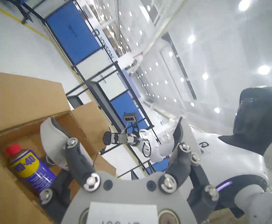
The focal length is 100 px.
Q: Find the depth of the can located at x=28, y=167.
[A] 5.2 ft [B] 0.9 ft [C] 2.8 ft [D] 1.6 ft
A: B
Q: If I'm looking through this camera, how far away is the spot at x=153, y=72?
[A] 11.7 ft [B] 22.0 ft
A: B
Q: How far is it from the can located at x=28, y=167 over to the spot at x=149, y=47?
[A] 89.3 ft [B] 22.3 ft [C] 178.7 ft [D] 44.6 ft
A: B
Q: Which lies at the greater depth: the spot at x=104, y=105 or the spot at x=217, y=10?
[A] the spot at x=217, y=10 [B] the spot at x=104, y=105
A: A
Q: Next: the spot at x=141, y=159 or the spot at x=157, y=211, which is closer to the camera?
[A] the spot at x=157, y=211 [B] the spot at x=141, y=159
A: A
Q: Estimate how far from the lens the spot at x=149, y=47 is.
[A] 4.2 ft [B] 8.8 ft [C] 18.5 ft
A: C
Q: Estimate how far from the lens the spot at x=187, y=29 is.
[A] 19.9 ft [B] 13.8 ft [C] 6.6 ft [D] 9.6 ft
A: B
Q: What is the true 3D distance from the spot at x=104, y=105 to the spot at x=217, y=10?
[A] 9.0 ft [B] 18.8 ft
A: B
